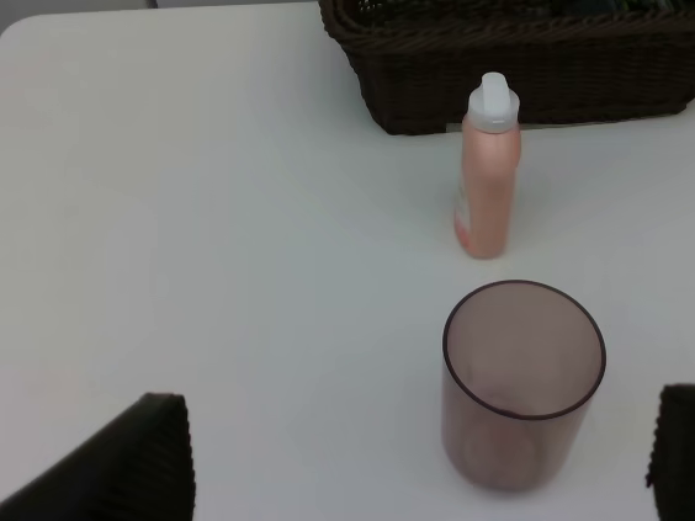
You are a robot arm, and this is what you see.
Query: If a pan meant to centre the pink bottle at (491, 128) went the wrong way, which edge of the view would the pink bottle at (491, 128) drift toward, right or left?
Result: right
Query: Suppose the gripper picks items starting from the bottom of the frame and working up. Which of the cup or the pink bottle at (491, 128) does it pick second?
Result: the pink bottle
Query: To move the pink bottle at (491, 128) toward the middle of the image, do I slide it right or left?
Result: left
